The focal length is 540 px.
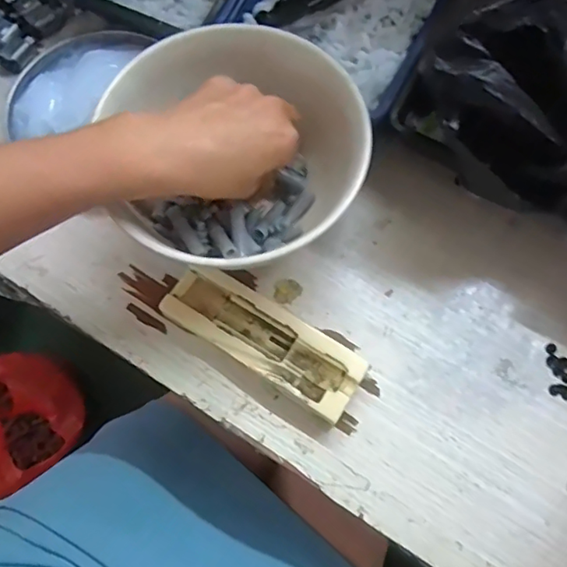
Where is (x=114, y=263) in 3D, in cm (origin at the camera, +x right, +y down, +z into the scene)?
(-12.3, -1.4, 39.0)

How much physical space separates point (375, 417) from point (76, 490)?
10.25 inches

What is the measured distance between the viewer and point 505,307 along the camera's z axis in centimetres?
37.8

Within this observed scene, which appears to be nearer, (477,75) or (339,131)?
(477,75)

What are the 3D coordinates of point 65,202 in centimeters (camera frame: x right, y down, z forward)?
(-11.4, -4.3, 28.1)

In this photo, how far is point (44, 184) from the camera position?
26.8 cm

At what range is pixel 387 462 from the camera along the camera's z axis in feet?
1.124

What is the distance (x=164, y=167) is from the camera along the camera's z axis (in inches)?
11.16

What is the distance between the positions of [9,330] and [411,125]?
90.6 cm

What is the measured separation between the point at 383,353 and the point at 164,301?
0.153 meters

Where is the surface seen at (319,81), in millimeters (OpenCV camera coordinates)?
(23, -128, 341)

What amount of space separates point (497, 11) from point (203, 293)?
0.780 ft

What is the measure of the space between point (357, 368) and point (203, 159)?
0.526 ft

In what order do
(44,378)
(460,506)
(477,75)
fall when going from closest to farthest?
(477,75) → (460,506) → (44,378)

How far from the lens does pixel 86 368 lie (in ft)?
3.400

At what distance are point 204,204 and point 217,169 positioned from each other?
0.065 metres

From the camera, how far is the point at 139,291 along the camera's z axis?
0.385m

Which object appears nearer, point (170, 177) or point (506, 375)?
point (170, 177)

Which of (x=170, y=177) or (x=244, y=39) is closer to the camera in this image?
(x=170, y=177)

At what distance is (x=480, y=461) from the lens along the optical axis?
13.47 inches

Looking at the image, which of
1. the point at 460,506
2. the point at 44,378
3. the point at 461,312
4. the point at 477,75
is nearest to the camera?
the point at 477,75

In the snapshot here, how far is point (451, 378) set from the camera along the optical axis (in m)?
0.359

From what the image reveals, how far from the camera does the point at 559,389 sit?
14.01 inches
